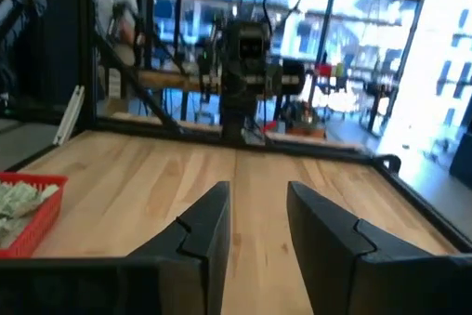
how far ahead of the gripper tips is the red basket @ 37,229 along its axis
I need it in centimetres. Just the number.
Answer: 18.2
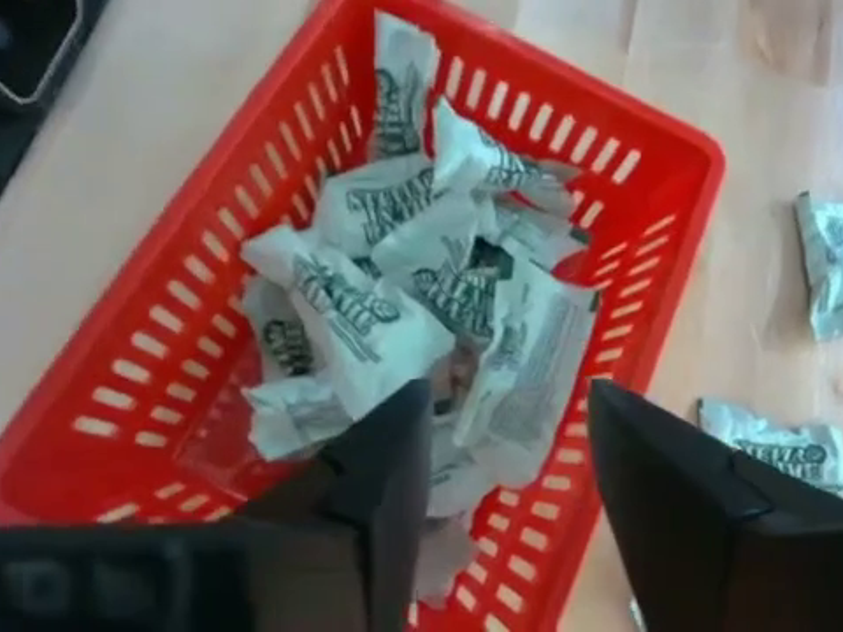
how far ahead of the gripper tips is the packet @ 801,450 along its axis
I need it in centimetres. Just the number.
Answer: 6.4
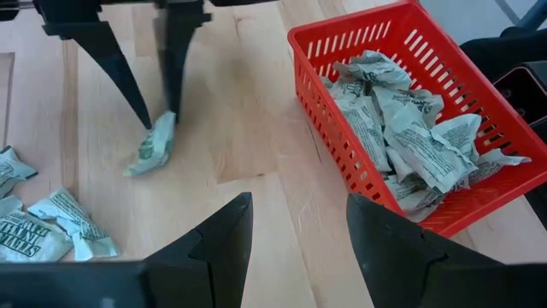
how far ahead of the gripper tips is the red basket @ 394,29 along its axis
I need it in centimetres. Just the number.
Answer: 14.3
